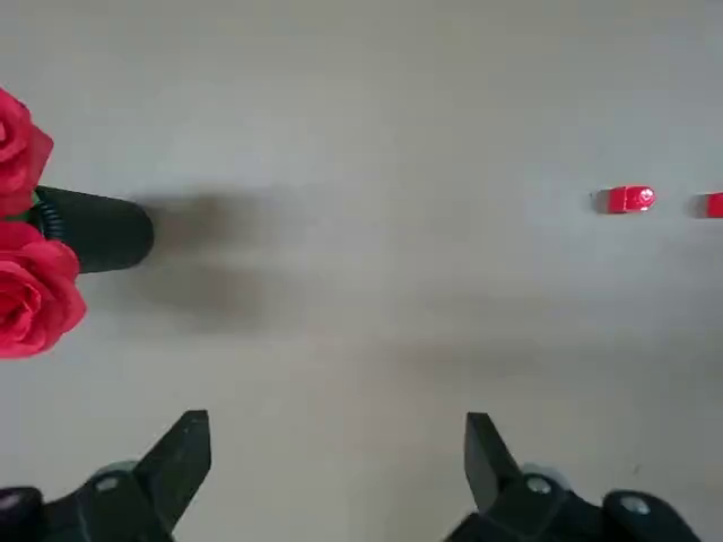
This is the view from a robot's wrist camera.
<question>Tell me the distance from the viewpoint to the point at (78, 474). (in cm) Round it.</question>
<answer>Approximately 63 centimetres.</answer>
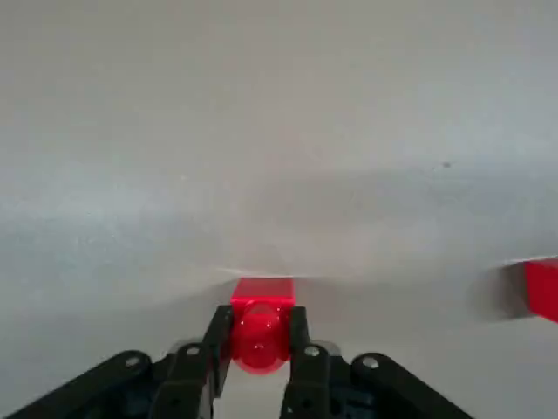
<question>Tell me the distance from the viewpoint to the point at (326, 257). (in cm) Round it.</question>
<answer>Approximately 19 centimetres.</answer>
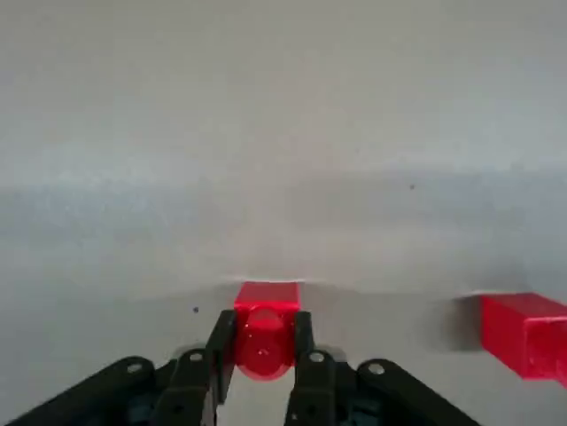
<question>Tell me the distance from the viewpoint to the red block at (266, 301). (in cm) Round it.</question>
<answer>Approximately 16 centimetres.</answer>
